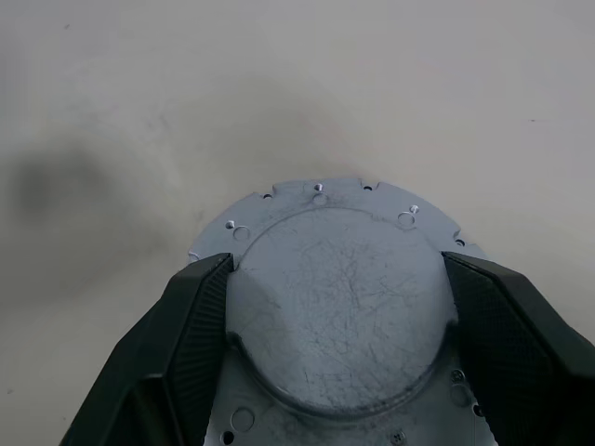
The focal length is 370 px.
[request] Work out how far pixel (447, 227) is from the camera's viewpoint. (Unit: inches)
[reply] 4.2 inches.
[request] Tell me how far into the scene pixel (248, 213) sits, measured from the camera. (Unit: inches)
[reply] 4.4 inches.
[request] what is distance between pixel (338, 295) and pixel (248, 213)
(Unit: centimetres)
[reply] 3.8 centimetres.
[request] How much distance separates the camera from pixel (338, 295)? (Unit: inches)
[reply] 3.5 inches.
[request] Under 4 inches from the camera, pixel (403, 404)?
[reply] Yes.
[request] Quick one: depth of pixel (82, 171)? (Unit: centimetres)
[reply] 16.4 centimetres.
